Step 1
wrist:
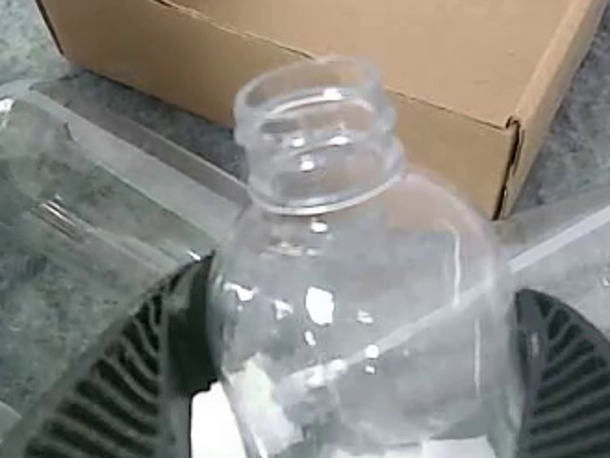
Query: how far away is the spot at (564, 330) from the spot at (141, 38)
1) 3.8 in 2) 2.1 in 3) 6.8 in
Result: 3
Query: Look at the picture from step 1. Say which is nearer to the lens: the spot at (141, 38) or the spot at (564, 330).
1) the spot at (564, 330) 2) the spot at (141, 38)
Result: 1
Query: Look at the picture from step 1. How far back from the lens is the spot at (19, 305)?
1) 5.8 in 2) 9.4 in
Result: 2
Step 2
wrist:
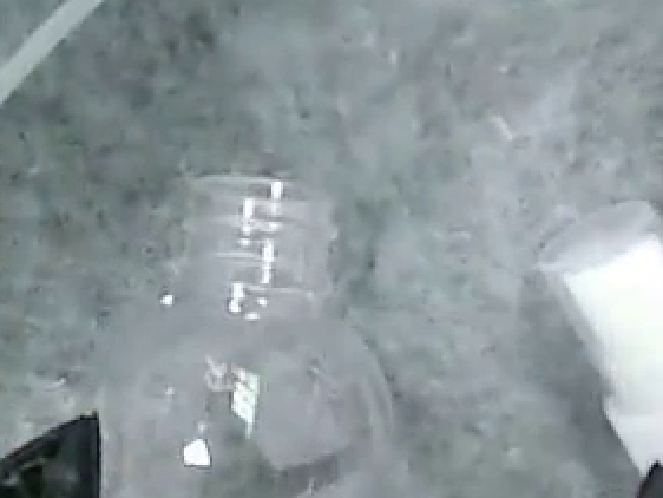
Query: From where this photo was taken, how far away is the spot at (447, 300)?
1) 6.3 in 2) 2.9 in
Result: 1
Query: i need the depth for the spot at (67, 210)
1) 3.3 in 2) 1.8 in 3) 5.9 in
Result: 3
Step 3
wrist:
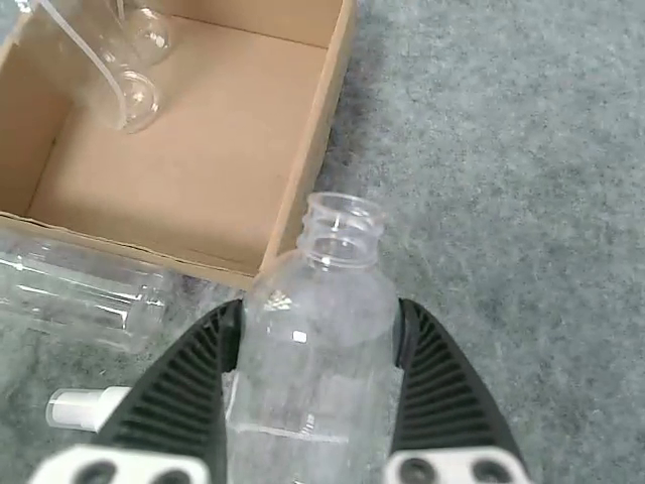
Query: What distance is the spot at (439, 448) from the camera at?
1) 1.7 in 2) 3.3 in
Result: 2
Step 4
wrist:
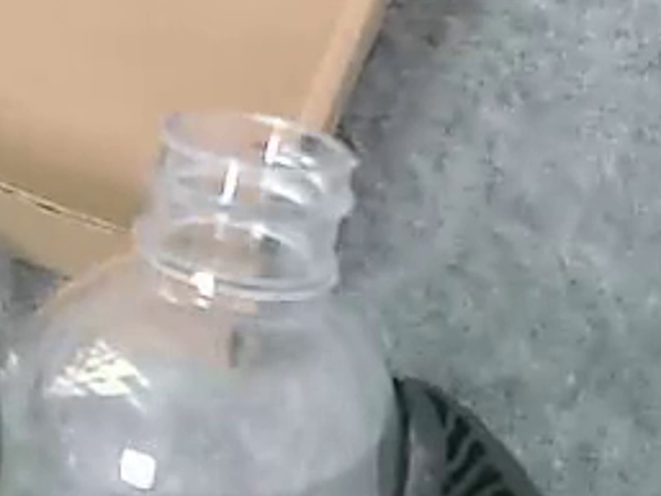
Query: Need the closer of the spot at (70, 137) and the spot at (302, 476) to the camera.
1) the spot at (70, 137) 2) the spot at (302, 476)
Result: 2
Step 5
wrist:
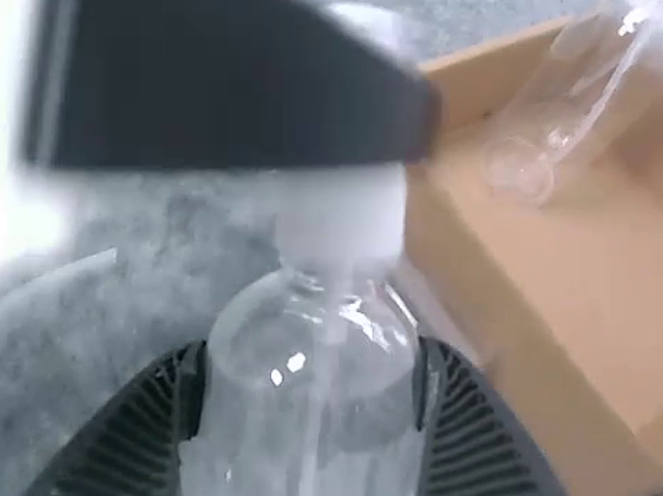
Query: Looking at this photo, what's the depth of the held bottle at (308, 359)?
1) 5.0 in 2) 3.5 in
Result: 1
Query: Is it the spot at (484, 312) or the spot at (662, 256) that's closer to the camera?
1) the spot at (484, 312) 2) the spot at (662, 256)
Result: 1
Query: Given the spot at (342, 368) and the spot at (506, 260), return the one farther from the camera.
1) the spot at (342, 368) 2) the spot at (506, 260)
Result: 2
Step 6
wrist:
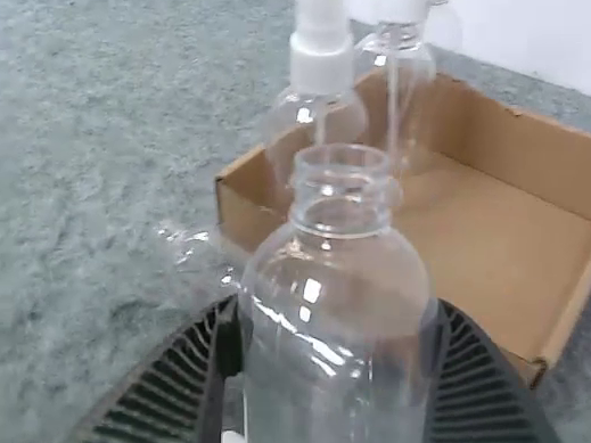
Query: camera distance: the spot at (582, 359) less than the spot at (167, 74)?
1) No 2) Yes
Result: 2
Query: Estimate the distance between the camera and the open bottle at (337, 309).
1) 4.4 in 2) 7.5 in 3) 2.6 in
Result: 1
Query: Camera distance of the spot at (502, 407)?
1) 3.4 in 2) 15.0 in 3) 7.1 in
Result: 1
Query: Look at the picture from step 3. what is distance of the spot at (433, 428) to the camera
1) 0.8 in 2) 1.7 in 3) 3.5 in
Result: 3
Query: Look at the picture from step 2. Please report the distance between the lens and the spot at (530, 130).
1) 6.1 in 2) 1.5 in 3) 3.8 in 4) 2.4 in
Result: 1
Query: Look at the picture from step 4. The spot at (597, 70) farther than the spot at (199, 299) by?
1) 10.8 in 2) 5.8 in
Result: 2
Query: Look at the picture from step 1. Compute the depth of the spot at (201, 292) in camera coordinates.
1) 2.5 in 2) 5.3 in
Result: 2
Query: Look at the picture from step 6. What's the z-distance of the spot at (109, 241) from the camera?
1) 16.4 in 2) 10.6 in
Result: 2
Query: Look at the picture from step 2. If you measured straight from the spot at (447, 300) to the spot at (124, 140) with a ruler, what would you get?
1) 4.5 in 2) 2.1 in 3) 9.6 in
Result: 2
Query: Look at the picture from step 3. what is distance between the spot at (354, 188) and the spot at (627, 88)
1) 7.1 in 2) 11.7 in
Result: 1
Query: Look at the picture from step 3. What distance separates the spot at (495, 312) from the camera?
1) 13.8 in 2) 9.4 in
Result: 2
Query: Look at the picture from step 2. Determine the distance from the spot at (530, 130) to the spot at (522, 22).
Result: 0.6 in
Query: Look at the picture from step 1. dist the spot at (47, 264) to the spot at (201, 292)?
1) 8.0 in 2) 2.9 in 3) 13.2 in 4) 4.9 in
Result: 4
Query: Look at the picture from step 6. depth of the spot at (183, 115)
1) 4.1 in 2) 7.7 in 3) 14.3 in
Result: 3
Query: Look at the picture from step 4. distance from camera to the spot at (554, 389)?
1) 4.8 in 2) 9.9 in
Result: 2
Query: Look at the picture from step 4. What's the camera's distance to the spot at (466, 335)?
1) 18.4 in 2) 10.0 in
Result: 2
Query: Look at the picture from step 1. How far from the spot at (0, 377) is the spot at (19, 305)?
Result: 0.8 in
